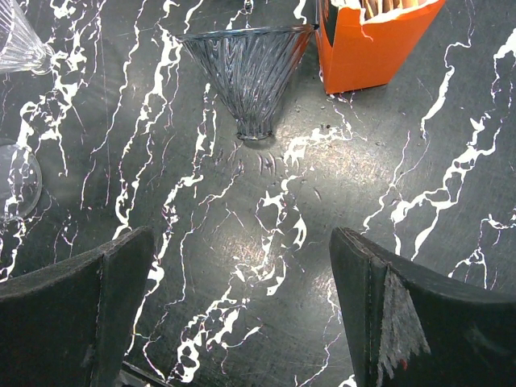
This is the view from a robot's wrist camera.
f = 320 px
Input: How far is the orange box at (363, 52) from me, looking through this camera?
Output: I'd say 19.7 cm.
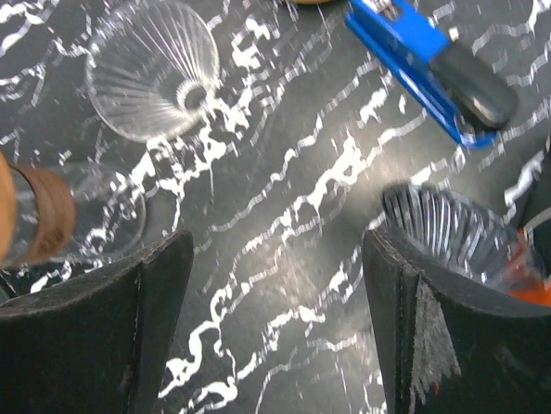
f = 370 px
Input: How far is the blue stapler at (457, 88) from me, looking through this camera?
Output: I'd say 23.3 cm.
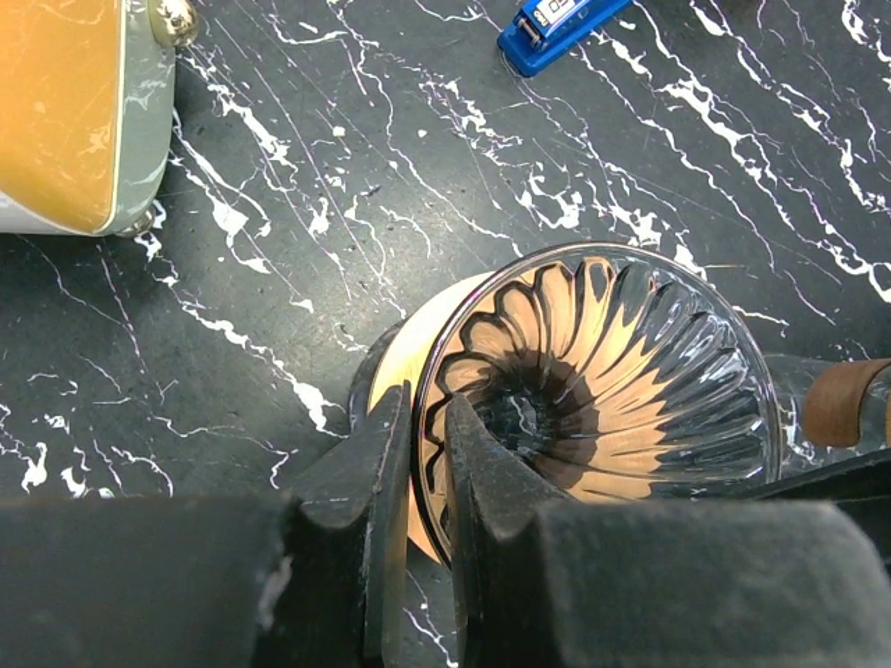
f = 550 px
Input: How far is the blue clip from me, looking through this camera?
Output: I'd say 31.0 cm.
